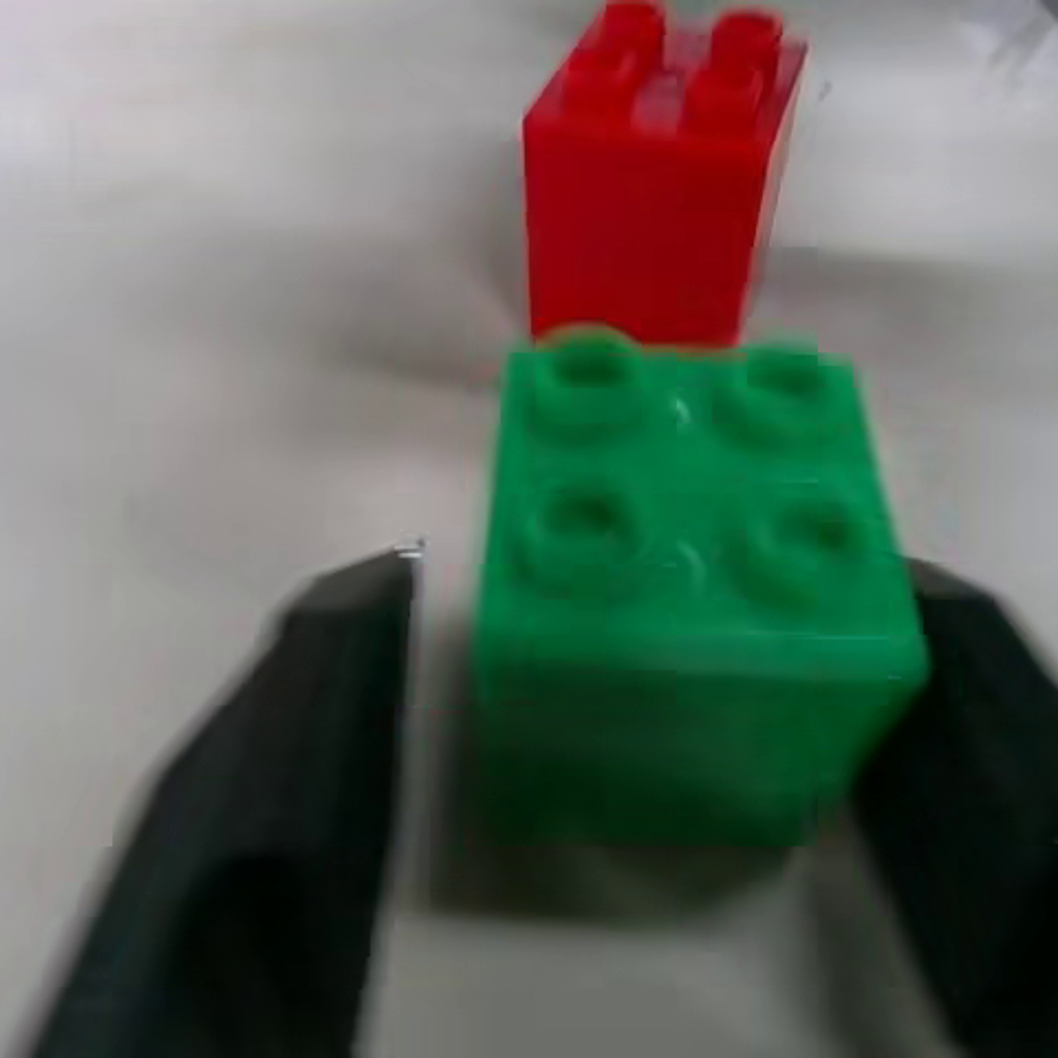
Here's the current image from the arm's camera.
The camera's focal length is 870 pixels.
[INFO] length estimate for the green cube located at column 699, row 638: 4.8 centimeters.
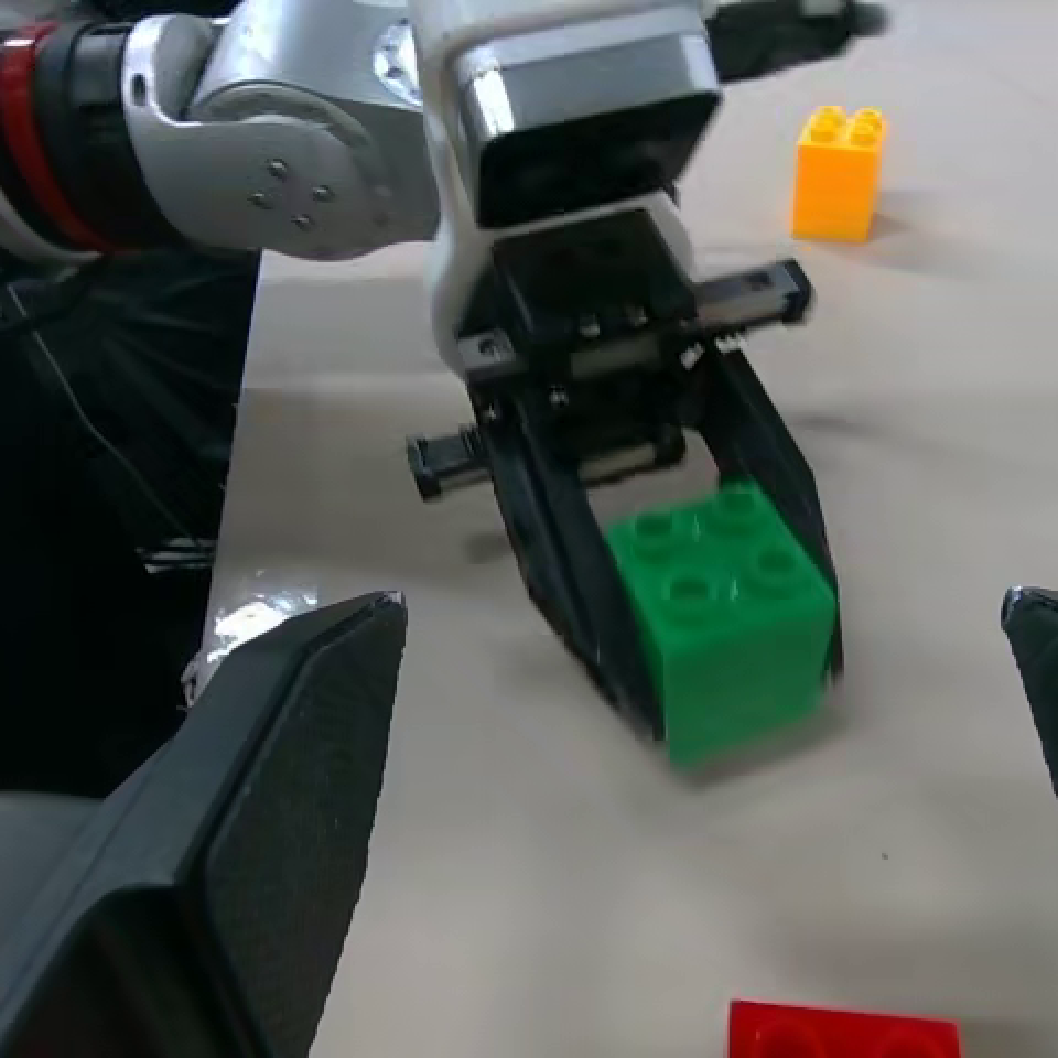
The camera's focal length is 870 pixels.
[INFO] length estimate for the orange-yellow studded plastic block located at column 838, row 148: 4.5 centimeters.
